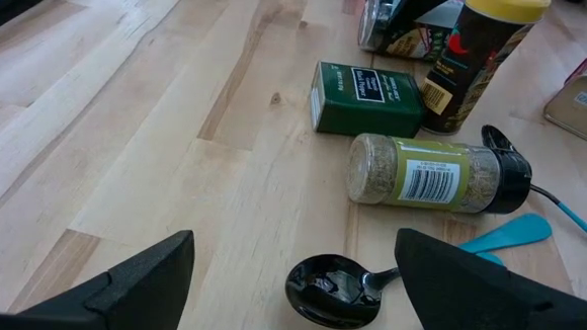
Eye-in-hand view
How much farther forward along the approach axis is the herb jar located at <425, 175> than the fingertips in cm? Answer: 8.8 centimeters
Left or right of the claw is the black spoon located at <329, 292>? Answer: Right
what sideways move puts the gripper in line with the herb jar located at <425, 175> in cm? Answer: 8.4 centimeters to the right
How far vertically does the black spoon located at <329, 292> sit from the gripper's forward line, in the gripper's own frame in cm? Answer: 4.6 centimeters down
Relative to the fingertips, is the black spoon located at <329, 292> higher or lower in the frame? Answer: Lower
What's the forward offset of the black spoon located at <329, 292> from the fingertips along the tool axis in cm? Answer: 3.4 centimeters
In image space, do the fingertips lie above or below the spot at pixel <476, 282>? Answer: Above
